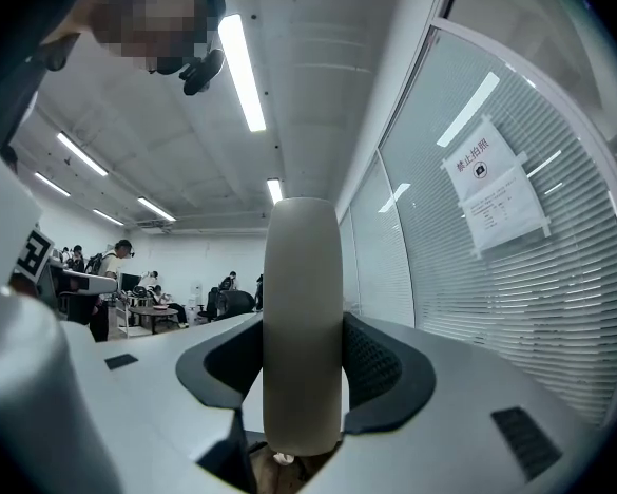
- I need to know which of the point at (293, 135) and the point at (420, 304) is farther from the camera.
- Comparing the point at (293, 135) with the point at (420, 304), the object at greater depth is the point at (293, 135).
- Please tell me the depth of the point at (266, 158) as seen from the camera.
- Judging by eye, the point at (266, 158) is 9.7 feet from the camera.
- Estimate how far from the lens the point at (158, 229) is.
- The camera is separated from the point at (158, 229) by 13.9 feet.
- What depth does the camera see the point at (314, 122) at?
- The point at (314, 122) has a depth from the camera of 6.9 feet.
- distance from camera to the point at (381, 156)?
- The camera sees the point at (381, 156) at a depth of 4.0 feet.
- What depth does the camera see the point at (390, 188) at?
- The distance from the camera to the point at (390, 188) comes out to 3.8 feet.
